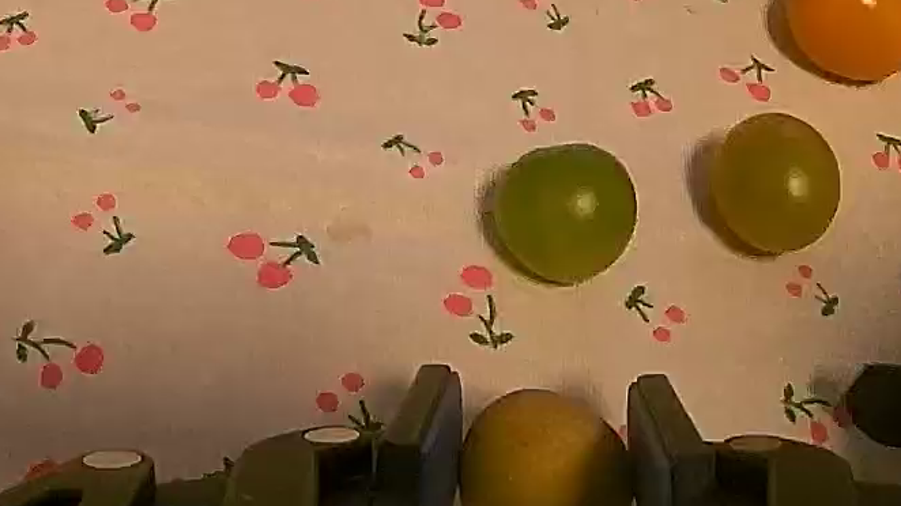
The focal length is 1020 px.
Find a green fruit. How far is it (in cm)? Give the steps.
Position in the image: (565, 211)
Edge pixels: (498, 252), (628, 174)
Size in pixels = sqrt((628 - 498)**2 + (252 - 174)**2) = 152 px
Physical size ~ 2.9 cm
Depth = focal length * physical size / size in pixels = 1020 * 2.9 / 152 = 19.5 cm
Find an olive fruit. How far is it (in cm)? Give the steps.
Position in the image: (776, 181)
Edge pixels: (771, 113), (771, 256)
Size in pixels = 256 - 113 = 143 px
Physical size ~ 3.0 cm
Depth = focal length * physical size / size in pixels = 1020 * 3.0 / 143 = 21.4 cm
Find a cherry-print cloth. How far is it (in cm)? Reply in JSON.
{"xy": [161, 49], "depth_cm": 21.4}
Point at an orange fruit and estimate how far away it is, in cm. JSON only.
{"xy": [855, 19], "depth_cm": 24.5}
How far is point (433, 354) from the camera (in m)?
0.188
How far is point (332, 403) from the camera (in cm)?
17.7
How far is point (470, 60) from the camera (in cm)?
23.4
